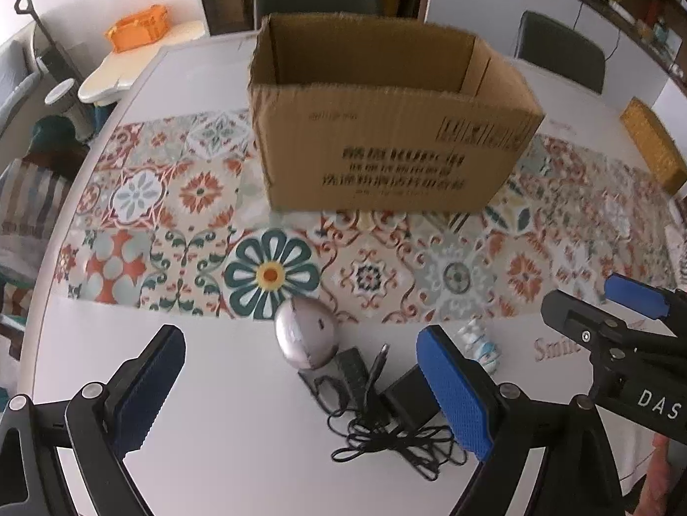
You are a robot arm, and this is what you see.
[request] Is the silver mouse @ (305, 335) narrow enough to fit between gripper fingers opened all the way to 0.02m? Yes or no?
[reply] No.
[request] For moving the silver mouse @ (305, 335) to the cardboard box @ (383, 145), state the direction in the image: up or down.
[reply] Up.
